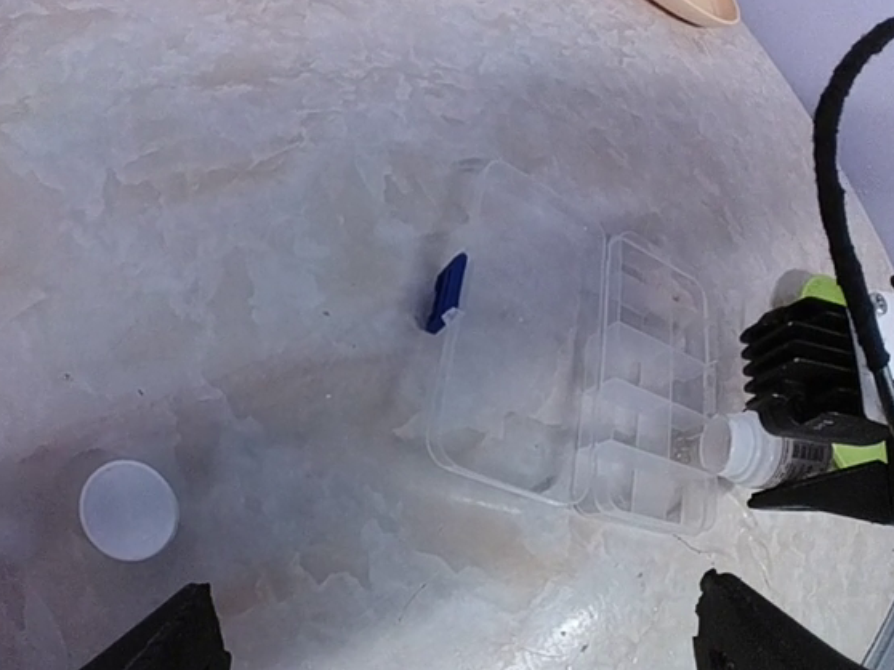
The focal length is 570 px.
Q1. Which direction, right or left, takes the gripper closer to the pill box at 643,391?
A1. Right.

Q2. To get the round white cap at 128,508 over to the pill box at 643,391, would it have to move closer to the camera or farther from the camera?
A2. Farther.

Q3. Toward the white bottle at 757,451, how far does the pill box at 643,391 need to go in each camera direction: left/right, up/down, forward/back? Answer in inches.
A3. Right: 1.3 inches, down: 0.8 inches, back: 1.8 inches.

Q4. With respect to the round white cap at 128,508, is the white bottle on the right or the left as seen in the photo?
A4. Right.

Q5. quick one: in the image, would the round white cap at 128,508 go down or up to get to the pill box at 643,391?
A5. Up.

